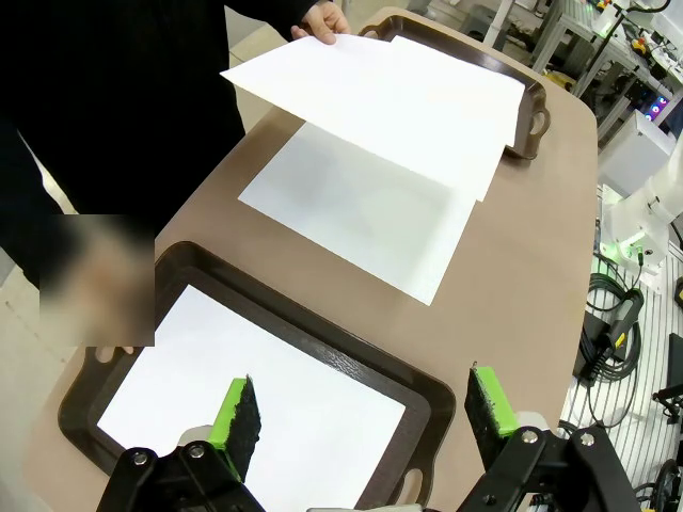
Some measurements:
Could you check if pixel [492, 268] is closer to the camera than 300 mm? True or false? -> False.
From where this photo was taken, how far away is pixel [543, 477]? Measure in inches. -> It's 3.3 in away.
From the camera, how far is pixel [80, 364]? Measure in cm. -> Roughly 36.8 cm.
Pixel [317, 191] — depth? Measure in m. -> About 0.536 m.
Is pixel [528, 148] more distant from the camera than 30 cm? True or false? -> True.
